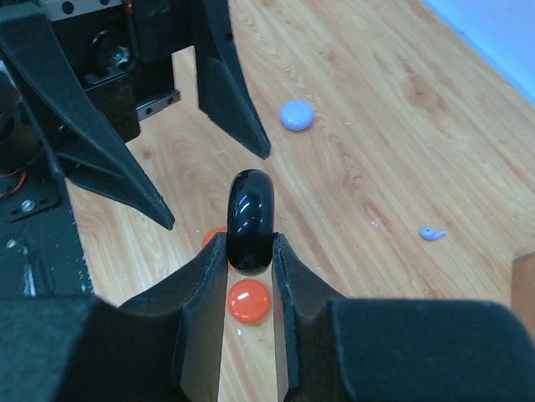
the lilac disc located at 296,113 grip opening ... 5 cm
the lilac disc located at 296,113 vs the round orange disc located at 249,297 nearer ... the round orange disc
